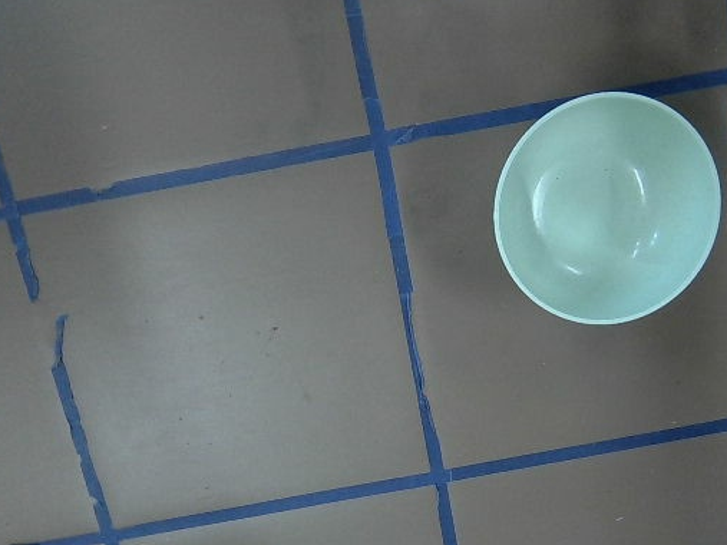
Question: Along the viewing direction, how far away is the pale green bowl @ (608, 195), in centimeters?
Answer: roughly 44.4 cm

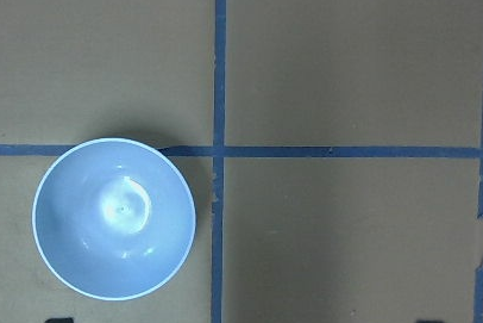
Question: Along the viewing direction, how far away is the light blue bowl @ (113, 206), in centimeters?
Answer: roughly 51.2 cm

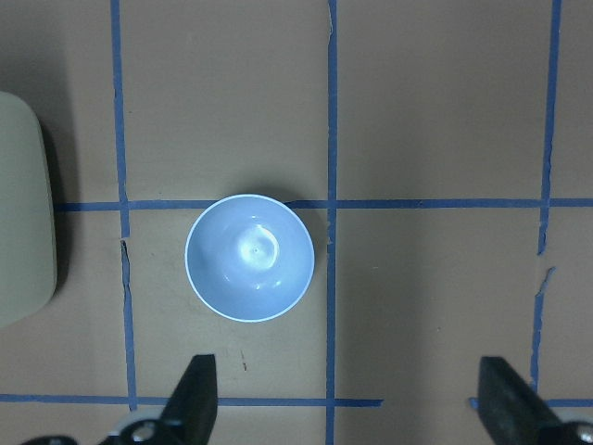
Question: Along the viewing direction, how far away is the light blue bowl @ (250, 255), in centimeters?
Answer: roughly 50.5 cm

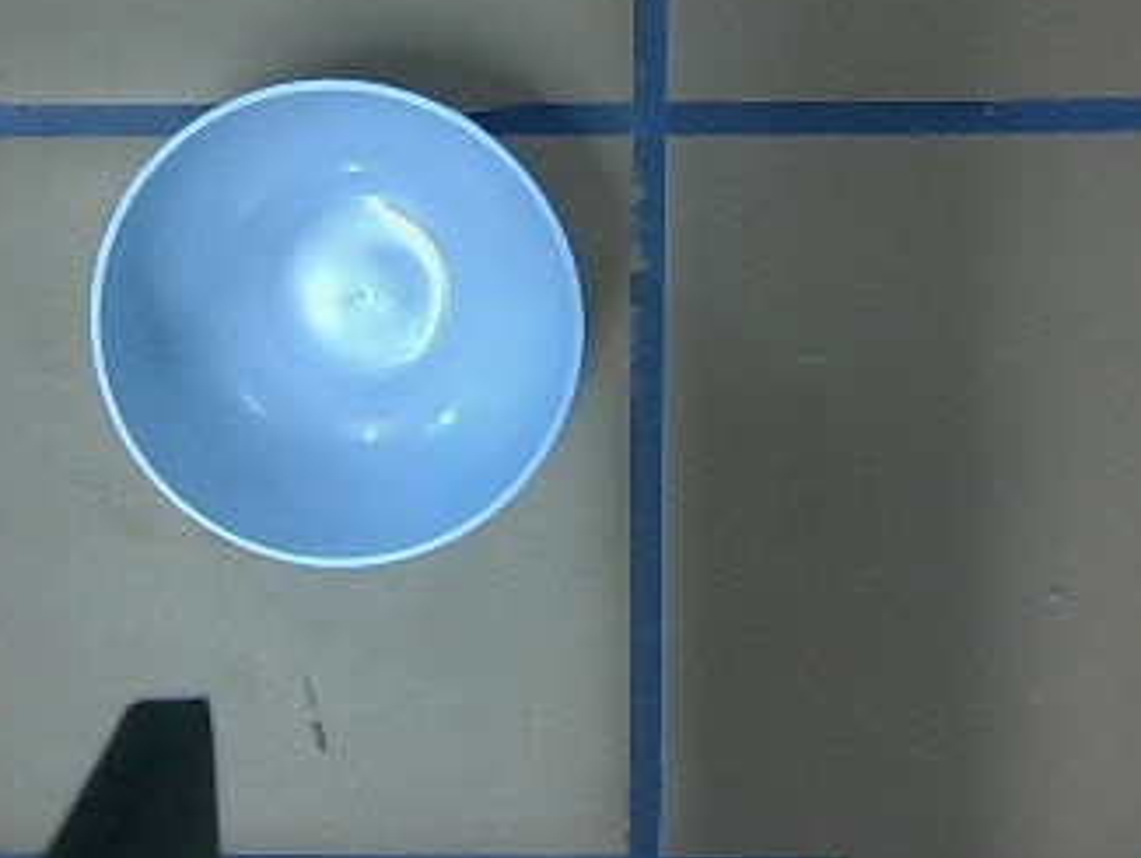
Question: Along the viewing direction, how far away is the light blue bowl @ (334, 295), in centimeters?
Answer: roughly 50.1 cm

